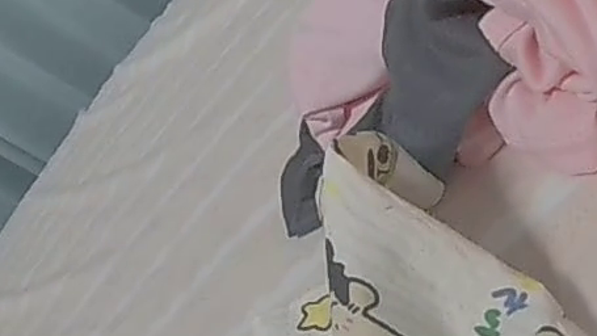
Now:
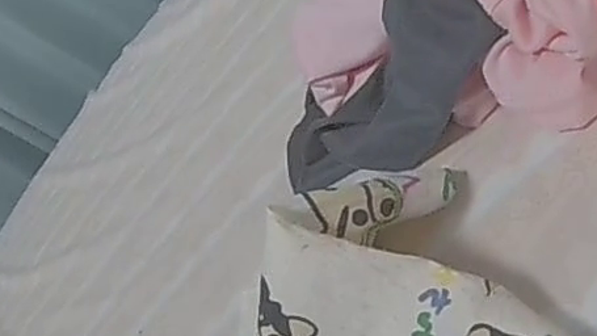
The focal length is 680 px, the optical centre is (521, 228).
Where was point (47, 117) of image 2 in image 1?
[40, 141]
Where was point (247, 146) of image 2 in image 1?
[239, 177]
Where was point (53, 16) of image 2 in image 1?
[46, 41]
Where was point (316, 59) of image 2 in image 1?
[311, 91]
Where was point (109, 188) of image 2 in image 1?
[98, 213]
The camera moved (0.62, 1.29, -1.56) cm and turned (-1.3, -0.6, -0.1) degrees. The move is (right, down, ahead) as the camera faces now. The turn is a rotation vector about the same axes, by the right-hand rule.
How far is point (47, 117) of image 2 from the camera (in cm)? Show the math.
Same point in image 1: (40, 141)
Lens distortion: too large to triangulate
Estimated depth ≈ 133.8 cm
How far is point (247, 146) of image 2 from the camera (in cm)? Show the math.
Same point in image 1: (239, 177)
Lens distortion: too large to triangulate
Estimated depth ≈ 46.8 cm
